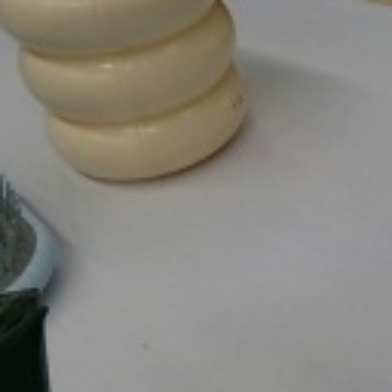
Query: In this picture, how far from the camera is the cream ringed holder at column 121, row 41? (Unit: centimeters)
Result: Estimated at 29 cm.
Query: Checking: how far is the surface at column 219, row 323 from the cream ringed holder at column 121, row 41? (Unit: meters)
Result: I'd say 0.12 m.
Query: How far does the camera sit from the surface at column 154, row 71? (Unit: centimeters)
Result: It's 30 cm away.
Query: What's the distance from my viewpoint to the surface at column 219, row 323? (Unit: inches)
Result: The camera is 10 in from the surface at column 219, row 323.
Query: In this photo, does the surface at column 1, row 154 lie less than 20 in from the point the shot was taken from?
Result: Yep
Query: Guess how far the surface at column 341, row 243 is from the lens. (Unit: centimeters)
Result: I'd estimate 27 cm.
